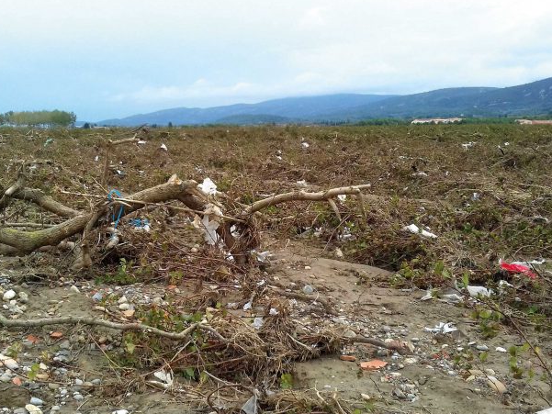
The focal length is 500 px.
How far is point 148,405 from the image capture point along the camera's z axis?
2.11 m

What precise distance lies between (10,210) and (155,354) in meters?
3.06

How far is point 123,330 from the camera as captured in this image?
2.54m

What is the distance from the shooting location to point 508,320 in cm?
307

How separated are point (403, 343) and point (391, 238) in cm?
167

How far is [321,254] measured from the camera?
174 inches

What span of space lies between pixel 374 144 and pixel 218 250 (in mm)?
9064

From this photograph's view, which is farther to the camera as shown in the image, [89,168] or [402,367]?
[89,168]

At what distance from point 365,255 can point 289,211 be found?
125cm

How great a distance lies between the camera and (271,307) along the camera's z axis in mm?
2889

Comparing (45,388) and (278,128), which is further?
(278,128)

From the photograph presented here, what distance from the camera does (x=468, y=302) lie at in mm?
3245

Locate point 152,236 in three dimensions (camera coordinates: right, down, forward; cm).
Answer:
(-94, 22, 380)

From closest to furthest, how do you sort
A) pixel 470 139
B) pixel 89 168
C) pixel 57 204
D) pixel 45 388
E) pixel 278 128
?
pixel 45 388 → pixel 57 204 → pixel 89 168 → pixel 470 139 → pixel 278 128

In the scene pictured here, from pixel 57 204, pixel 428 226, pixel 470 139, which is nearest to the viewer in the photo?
pixel 57 204

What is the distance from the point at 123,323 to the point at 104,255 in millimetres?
1250

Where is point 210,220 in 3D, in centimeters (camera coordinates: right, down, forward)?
(-48, 10, 366)

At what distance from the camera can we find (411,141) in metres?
12.4

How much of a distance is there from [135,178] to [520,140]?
9.00 metres

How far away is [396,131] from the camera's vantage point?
609 inches

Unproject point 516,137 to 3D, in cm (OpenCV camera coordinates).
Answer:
(584, -170, 1257)

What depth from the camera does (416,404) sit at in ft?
7.18

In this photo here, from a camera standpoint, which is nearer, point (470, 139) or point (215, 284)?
point (215, 284)
